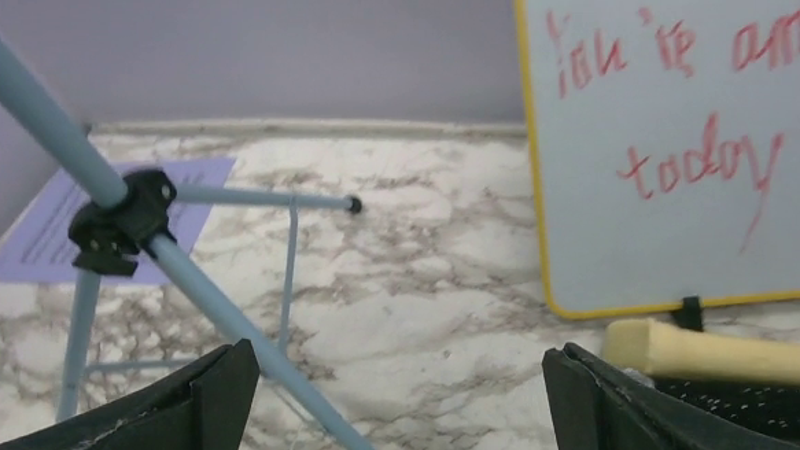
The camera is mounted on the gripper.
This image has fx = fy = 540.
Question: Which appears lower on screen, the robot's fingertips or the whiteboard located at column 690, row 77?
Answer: the robot's fingertips

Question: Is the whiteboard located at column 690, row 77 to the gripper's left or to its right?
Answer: right

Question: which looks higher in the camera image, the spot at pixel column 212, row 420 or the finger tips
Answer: the finger tips

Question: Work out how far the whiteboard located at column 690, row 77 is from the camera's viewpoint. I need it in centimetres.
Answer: roughly 39.2 cm

